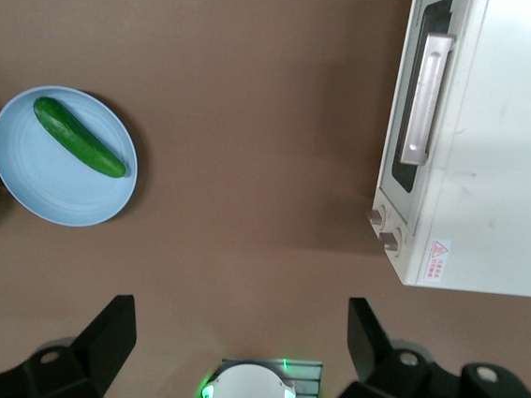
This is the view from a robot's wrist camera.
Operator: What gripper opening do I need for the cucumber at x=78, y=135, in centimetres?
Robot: 4.1 centimetres
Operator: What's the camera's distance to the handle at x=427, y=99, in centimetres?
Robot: 36.7 centimetres
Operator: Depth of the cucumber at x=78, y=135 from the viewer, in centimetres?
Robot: 53.7 centimetres
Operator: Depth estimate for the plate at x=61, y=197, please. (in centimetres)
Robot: 60.1 centimetres
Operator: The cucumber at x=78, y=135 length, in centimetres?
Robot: 16.1 centimetres
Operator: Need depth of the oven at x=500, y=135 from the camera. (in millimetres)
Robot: 360 millimetres
